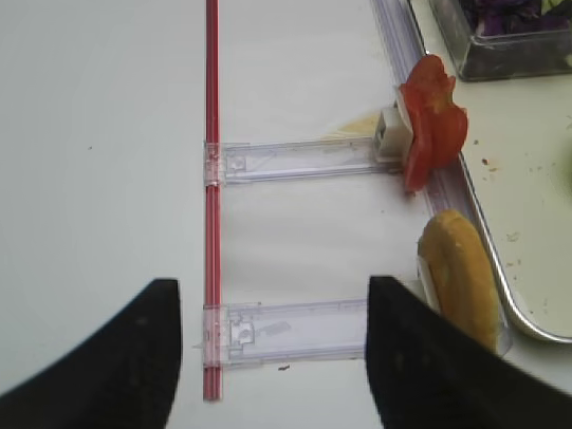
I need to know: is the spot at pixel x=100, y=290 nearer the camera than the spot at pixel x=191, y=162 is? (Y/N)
Y
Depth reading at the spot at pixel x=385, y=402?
From the lens, the spot at pixel x=385, y=402 is about 10.8 centimeters away.
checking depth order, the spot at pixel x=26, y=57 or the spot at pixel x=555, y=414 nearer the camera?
Between the spot at pixel x=26, y=57 and the spot at pixel x=555, y=414, the lens is nearest to the spot at pixel x=555, y=414.
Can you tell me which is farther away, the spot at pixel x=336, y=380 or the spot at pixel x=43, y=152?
In this photo, of the spot at pixel x=336, y=380 and the spot at pixel x=43, y=152, the more distant one is the spot at pixel x=43, y=152.
